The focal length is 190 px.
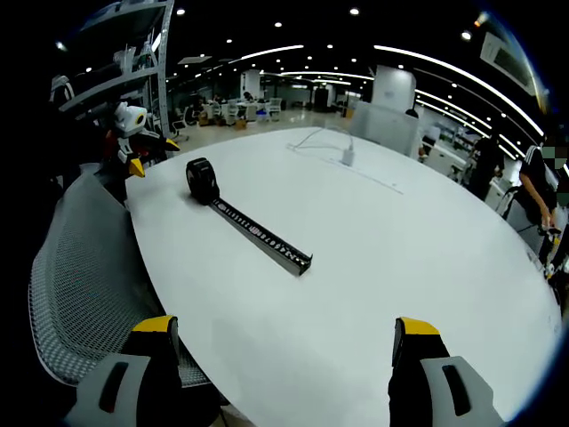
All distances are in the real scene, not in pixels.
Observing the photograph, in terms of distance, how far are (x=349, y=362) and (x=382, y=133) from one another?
1.260 meters

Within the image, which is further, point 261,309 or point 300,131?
point 300,131

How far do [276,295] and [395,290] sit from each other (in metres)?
0.165

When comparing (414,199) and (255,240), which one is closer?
(255,240)

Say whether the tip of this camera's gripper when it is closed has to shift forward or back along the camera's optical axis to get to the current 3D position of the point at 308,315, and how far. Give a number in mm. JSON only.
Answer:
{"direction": "forward", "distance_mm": 71}

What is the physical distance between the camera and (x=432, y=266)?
258 millimetres

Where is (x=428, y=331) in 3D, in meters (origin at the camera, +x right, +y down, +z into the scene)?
(0.081, 0.060, 0.072)

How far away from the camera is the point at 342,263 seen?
258 millimetres

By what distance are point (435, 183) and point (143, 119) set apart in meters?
1.006

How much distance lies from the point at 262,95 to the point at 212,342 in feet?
20.178

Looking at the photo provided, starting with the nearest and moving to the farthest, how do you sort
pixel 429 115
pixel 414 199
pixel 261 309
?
1. pixel 261 309
2. pixel 414 199
3. pixel 429 115

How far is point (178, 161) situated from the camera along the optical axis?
1.758ft

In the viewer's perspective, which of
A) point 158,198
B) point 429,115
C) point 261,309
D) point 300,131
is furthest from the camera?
point 429,115

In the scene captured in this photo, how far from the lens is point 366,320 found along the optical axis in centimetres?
19.0

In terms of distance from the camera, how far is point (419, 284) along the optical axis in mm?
230

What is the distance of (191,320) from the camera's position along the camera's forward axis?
17.5 cm

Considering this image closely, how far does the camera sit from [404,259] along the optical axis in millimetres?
269

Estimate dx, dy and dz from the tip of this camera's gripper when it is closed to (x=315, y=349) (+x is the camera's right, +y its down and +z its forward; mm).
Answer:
(25, 66, 39)

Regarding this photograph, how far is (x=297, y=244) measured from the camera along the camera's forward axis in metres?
0.282

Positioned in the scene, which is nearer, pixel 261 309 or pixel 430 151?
pixel 261 309

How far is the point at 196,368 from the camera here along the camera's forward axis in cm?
13.2

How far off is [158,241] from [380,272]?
356mm

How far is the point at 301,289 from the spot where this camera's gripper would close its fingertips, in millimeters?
100

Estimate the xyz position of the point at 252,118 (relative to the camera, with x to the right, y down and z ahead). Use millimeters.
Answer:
(-794, -2505, 3831)

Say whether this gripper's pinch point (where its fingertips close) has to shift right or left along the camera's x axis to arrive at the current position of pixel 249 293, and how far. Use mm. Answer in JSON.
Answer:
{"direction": "left", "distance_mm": 49}

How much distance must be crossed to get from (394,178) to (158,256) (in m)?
0.667

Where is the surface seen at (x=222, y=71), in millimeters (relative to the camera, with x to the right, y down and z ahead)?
(-1875, -4509, 3870)
